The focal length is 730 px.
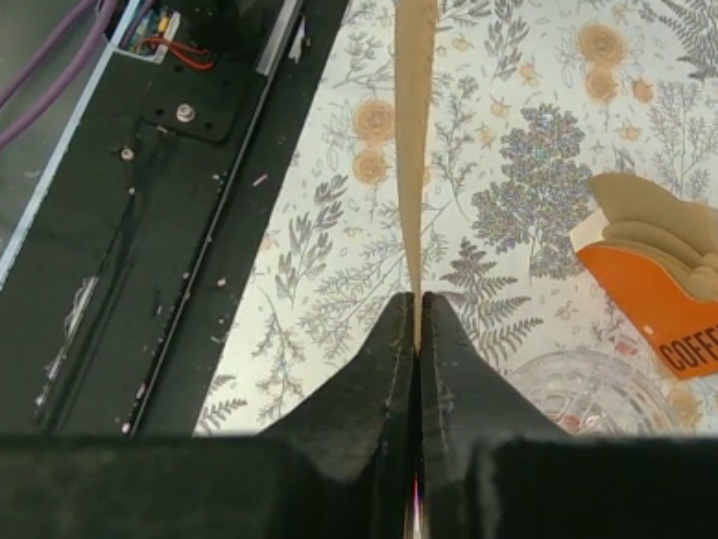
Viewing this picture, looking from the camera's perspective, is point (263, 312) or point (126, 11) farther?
point (126, 11)

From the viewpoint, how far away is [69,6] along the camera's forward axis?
595 millimetres

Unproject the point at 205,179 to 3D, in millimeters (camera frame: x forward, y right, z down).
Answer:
(567, -117, -70)

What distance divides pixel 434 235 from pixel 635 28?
28.1 cm

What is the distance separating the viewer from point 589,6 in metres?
0.634

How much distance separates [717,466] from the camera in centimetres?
3.2

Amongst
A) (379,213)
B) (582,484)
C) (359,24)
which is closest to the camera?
(582,484)

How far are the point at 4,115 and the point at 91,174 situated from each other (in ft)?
0.275

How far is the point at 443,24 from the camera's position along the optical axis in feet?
2.034

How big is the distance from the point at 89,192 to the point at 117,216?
1.11 inches

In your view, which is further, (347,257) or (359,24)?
(359,24)

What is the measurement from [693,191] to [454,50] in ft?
0.783

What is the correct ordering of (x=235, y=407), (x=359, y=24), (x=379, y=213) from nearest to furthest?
(x=235, y=407), (x=379, y=213), (x=359, y=24)

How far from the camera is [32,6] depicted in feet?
1.943

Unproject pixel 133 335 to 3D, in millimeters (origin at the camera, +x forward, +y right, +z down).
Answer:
(537, -160, 46)

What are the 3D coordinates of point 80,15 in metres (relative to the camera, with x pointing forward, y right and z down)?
(0.592, -0.225, -0.206)

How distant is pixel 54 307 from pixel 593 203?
0.421m

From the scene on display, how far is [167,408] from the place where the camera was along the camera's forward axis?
0.530 metres

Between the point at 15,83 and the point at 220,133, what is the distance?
0.162 meters

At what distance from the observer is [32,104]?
22.60 inches

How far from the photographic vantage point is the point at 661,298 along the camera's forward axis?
499 millimetres

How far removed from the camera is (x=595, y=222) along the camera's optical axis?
0.579 metres

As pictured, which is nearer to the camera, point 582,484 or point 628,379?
point 582,484
